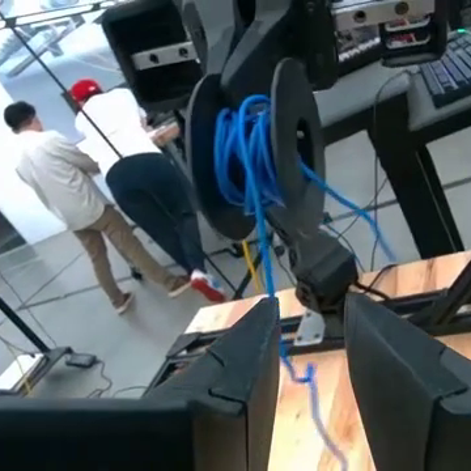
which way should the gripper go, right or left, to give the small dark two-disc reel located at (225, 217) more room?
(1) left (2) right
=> 2
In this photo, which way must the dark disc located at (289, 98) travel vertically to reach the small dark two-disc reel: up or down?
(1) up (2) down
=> 2
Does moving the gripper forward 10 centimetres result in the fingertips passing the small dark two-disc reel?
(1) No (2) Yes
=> 2
